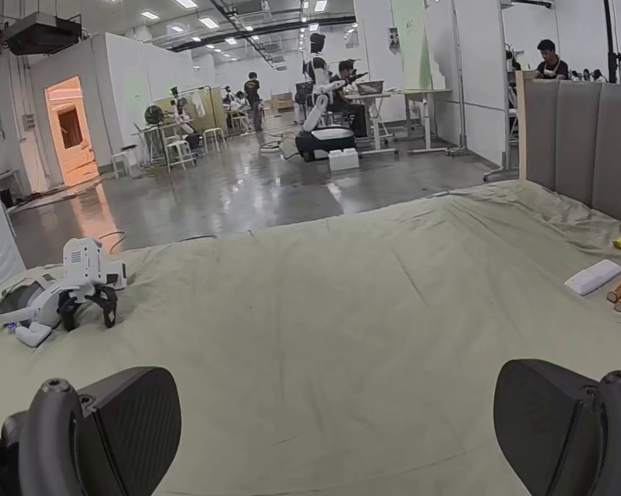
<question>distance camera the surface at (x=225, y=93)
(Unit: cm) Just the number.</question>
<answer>608.0</answer>
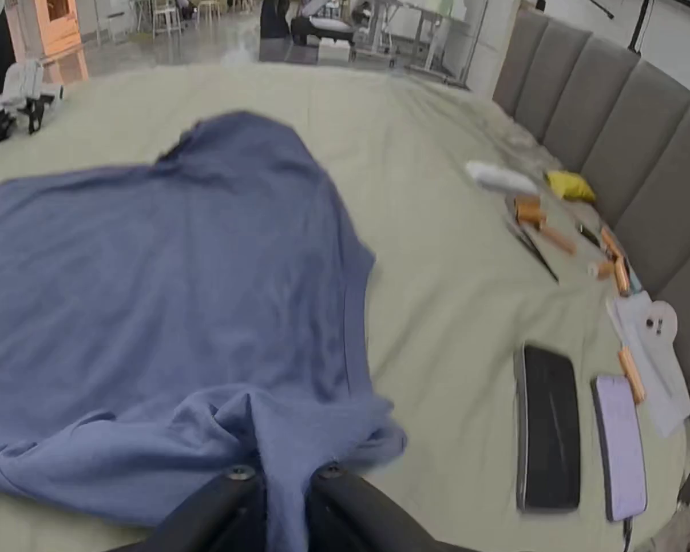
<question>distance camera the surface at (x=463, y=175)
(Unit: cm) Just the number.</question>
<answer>50.7</answer>
